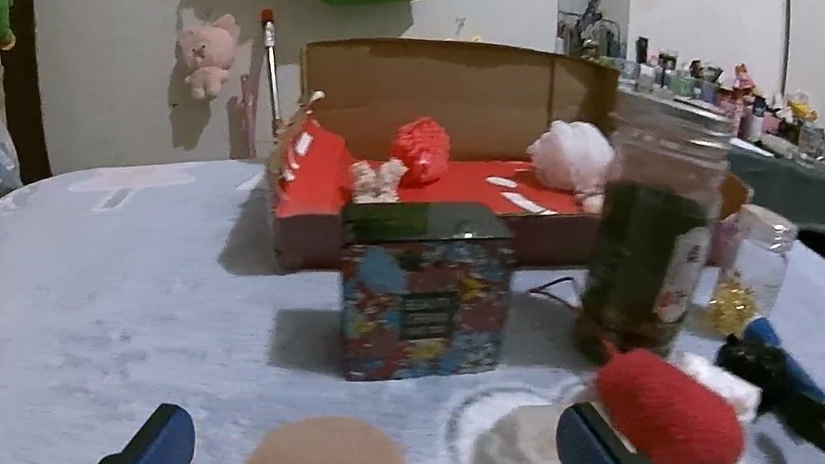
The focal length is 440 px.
Is it wrong to say that the pale puff sits right of the red knit ball from the camera's point of view? Answer: No.
After rotating the photo 90 degrees clockwise, is the pale puff lower or higher than the red knit ball? Answer: Lower.
